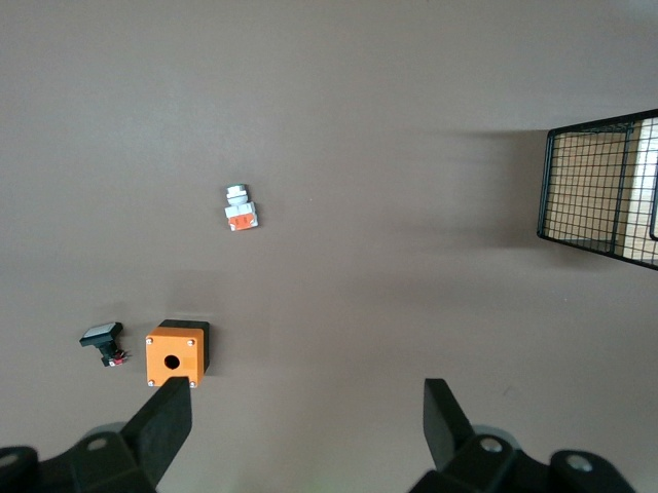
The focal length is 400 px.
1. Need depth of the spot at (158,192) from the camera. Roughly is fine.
57 centimetres, roughly.
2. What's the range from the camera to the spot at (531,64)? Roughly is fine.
It's 56 centimetres away.
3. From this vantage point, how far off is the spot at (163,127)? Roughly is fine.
Approximately 56 centimetres.
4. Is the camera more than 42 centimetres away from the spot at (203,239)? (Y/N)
Y
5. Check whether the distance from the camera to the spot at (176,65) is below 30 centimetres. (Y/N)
N
